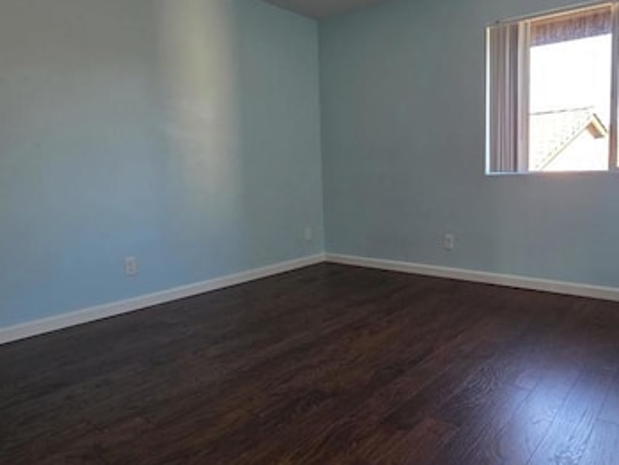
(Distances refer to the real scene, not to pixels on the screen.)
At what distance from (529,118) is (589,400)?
2422mm

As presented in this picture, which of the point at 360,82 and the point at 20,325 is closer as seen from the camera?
the point at 20,325

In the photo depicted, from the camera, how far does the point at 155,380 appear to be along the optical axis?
7.59ft

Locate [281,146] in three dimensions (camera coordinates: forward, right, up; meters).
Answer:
(4.36, -0.23, 0.87)

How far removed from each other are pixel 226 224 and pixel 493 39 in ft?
9.18

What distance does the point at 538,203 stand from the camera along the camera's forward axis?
317cm

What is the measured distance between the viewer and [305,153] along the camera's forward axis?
4590 mm

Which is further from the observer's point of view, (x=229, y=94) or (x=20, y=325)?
(x=229, y=94)

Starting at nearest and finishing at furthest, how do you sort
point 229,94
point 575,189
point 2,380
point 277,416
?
point 277,416, point 2,380, point 575,189, point 229,94

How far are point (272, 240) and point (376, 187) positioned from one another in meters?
1.15

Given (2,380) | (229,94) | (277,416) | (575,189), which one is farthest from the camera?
(229,94)

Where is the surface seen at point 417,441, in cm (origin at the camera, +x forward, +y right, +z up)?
(158, 41, -76)

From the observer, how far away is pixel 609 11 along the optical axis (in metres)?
2.73

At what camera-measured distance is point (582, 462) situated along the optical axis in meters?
1.36

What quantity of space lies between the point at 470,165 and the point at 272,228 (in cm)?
198

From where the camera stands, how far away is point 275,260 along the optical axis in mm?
4424

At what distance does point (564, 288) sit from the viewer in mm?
3090

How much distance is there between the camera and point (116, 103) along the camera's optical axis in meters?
3.30

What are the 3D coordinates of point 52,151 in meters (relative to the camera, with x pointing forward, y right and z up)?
(3.08, -1.59, 0.53)

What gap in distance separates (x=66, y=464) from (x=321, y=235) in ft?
11.0

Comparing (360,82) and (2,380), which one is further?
(360,82)

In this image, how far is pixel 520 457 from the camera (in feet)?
4.68

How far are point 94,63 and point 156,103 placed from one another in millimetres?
464
